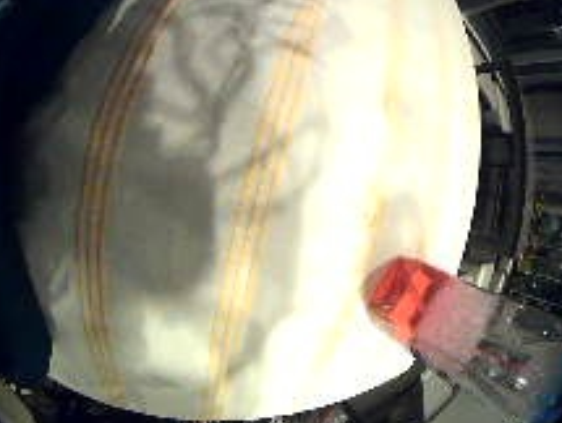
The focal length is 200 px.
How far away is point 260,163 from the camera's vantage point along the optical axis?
0.261ft

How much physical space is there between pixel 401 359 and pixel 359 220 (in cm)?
19.9

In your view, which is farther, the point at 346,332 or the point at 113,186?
the point at 346,332

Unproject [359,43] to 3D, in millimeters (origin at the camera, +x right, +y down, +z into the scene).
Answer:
(46, -96, 84)

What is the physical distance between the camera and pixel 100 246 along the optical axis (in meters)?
0.063

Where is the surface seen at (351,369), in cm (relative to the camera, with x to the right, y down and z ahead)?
(6.0, 13.6, 13.5)

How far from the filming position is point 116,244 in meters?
0.065

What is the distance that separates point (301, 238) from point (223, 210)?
39 mm

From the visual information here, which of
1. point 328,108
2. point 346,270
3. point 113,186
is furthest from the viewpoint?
point 346,270

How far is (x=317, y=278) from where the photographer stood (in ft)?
0.330

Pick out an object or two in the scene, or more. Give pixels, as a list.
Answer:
- clear spray bottle (495, 335)

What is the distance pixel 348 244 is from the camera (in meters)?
0.104

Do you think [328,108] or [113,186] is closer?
[113,186]

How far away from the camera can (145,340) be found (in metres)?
0.075

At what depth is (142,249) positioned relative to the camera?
0.227ft

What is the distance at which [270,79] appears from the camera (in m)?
0.074

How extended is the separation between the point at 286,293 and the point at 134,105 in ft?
0.357

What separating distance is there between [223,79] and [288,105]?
0.030 metres
